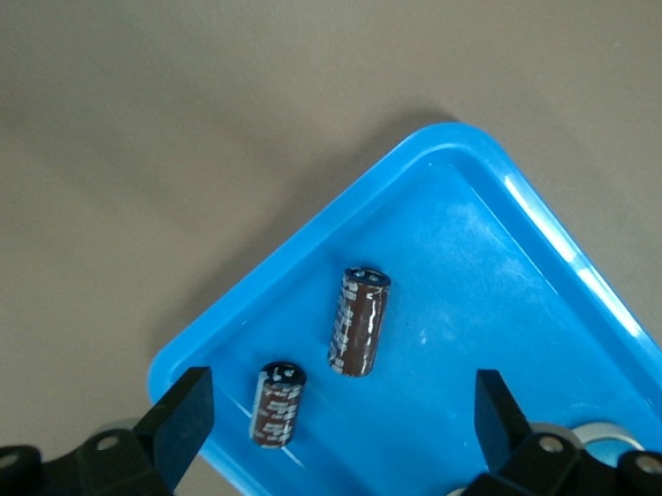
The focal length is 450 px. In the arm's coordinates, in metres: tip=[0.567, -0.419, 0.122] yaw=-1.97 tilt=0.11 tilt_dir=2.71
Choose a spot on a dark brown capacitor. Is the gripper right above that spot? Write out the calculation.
Dark brown capacitor: pixel (364, 291)
Spot straight below the gripper: (354, 299)
Gap right in the picture ≈ 0.006 m
Gap up in the picture ≈ 0.005 m
Picture right, in the arm's axes = (cos(yaw), sin(yaw)) = (cos(-1.97), sin(-1.97)) = (-0.389, -0.921)
Picture up, in the arm's axes = (-sin(yaw), cos(yaw)) = (0.921, -0.389)
Move = gap right · picture right + gap up · picture up = 0.006 · (-0.389, -0.921) + 0.005 · (0.921, -0.389) = (0.002, -0.007) m
New position = tip + move = (0.567, -0.419) + (0.002, -0.007) = (0.569, -0.426) m
Length of the move = √(0.002² + (-0.007)²) = 0.007 m
Lined up (within 0.02 m)? 0.007 < 0.02, so yes
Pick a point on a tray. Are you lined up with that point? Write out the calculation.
Tray: pixel (497, 291)
Spot straight below the gripper: (354, 299)
Gap right in the picture ≈ 0.091 m
Gap up in the picture ≈ -0.008 m
Picture right, in the arm's axes = (cos(yaw), sin(yaw)) = (cos(-1.97), sin(-1.97)) = (-0.389, -0.921)
Picture up, in the arm's axes = (-sin(yaw), cos(yaw)) = (0.921, -0.389)
Move = gap right · picture right + gap up · picture up = 0.091 · (-0.389, -0.921) + (-0.008) · (0.921, -0.389) = (-0.043, -0.081) m
New position = tip + move = (0.567, -0.419) + (-0.043, -0.081) = (0.524, -0.500) m
Length of the move = √((-0.043)² + (-0.081)²) = 0.092 m
Lined up (within 0.02 m)? 0.092 ≥ 0.02, so no
